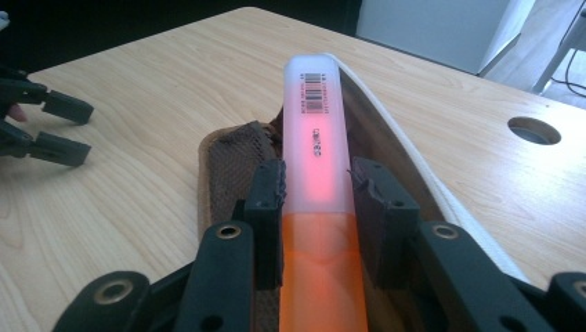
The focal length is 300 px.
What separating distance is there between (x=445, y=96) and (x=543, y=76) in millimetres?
1548

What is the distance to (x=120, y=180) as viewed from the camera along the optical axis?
27.0cm

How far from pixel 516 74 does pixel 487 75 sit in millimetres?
167

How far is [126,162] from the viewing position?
286mm

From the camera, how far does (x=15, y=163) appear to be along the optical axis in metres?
0.285

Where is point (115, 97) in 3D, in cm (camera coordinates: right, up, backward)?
(-22.1, 8.5, -37.2)

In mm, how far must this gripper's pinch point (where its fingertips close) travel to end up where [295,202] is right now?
22

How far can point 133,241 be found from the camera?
224mm

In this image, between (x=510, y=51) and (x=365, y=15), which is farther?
(x=510, y=51)

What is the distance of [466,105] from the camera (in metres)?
0.360

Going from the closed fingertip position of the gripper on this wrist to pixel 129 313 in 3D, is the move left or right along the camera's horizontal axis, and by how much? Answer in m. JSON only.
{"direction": "left", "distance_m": 0.037}

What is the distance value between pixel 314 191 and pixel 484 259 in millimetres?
48

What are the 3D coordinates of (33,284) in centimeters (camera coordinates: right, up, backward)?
(-17.4, -8.0, -20.0)

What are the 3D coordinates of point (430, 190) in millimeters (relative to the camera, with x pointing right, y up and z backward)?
(42, -8, -92)

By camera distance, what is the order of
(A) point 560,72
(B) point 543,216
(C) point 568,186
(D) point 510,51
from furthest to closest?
(D) point 510,51 > (A) point 560,72 > (C) point 568,186 > (B) point 543,216

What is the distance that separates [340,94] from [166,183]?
0.197 meters

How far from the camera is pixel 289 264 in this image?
8.3cm

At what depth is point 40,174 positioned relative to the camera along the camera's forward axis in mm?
274

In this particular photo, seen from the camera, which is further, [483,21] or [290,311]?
[483,21]

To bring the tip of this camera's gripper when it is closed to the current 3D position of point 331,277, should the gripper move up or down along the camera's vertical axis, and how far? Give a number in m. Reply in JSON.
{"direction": "down", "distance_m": 0.024}

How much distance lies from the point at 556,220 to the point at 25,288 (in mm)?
393

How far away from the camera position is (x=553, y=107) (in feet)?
1.175

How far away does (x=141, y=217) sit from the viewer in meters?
0.240

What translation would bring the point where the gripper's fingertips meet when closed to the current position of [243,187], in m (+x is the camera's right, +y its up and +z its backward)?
(-0.041, -0.008, -0.088)

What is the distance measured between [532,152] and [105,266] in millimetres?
392

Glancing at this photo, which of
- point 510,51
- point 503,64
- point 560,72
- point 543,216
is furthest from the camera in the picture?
point 510,51

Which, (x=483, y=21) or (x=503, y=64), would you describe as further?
(x=503, y=64)
